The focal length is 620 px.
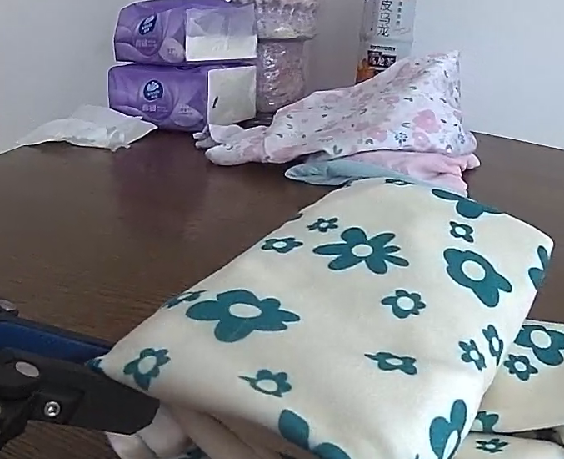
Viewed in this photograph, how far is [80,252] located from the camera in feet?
1.216

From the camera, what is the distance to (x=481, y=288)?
21.7 cm

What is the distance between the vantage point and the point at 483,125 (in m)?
0.735

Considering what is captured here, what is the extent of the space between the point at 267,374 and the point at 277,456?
2.3 cm

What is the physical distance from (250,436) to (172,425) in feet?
0.108

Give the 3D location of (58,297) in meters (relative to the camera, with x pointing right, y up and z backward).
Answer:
(-0.120, -0.032, -0.317)

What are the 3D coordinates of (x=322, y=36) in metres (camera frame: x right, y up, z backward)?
(0.047, 0.255, -0.794)

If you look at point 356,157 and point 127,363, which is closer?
point 127,363

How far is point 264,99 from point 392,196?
51.3 centimetres

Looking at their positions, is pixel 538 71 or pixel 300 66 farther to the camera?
pixel 300 66

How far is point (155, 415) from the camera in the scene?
7.11 inches

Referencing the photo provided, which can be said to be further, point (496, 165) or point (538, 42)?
point (538, 42)

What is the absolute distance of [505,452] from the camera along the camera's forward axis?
181mm

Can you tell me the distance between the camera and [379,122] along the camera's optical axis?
0.494 m

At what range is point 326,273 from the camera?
21.4 centimetres

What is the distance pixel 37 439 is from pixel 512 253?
19.8 cm

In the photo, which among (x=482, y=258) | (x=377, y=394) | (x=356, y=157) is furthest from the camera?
(x=356, y=157)

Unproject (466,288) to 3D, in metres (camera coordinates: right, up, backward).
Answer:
(0.065, -0.020, -0.214)

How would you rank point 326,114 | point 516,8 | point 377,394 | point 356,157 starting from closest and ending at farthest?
point 377,394 < point 356,157 < point 326,114 < point 516,8

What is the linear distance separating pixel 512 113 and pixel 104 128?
0.470m

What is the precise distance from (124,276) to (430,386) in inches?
8.47

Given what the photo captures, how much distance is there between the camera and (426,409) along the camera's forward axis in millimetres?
159

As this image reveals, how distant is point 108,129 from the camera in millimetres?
636
